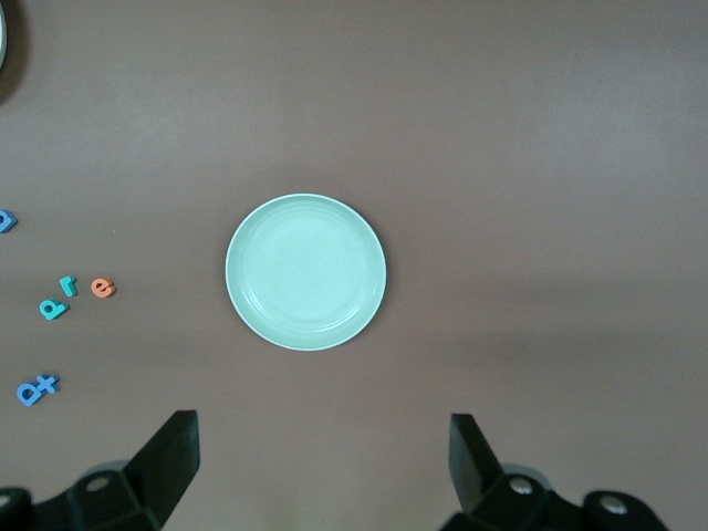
estimated width of the green plate (inches) ... 7.8
